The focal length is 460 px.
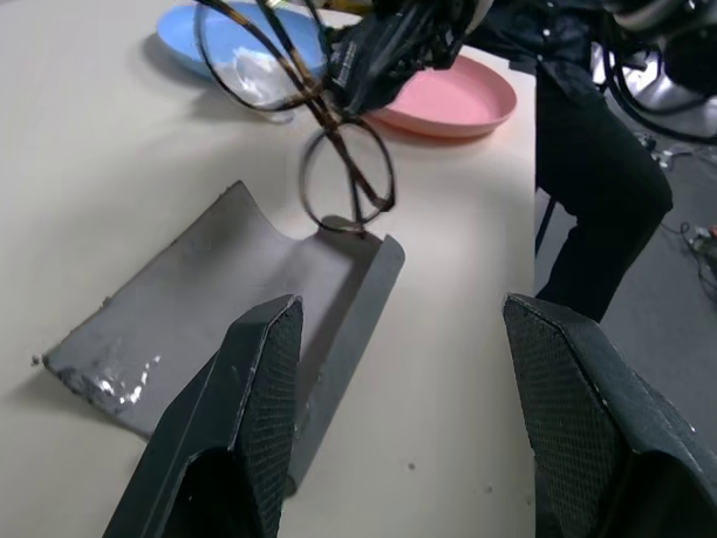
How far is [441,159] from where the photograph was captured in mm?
422

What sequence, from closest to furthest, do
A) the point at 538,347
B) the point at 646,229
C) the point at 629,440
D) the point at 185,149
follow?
the point at 629,440, the point at 538,347, the point at 185,149, the point at 646,229

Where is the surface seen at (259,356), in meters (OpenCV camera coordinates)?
(-0.015, 0.014, 0.072)

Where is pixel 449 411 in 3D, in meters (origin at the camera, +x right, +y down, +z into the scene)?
(0.047, 0.073, 0.236)

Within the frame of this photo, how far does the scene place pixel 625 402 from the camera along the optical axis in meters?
0.06

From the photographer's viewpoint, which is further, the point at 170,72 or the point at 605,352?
the point at 170,72

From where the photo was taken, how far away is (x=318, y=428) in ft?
0.70

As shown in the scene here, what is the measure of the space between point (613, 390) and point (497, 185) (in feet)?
1.20

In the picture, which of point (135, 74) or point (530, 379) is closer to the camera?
point (530, 379)

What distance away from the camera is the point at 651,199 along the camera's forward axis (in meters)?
0.85

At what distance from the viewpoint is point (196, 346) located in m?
0.24

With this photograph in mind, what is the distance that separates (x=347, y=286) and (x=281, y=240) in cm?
5.5

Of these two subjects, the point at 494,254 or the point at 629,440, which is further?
the point at 494,254

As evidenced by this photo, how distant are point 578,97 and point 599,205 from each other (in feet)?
0.73

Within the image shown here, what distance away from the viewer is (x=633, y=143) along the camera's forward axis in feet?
2.82

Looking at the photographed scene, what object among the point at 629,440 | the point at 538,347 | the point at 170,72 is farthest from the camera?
the point at 170,72

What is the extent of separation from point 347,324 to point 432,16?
0.15 m

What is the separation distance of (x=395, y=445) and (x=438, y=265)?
137 millimetres

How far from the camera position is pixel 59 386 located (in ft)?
0.70

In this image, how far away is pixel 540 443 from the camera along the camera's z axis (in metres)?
0.08

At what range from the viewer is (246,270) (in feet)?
0.90

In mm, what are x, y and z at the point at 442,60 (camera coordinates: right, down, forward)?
(41, -102, 224)

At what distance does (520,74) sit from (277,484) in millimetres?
657
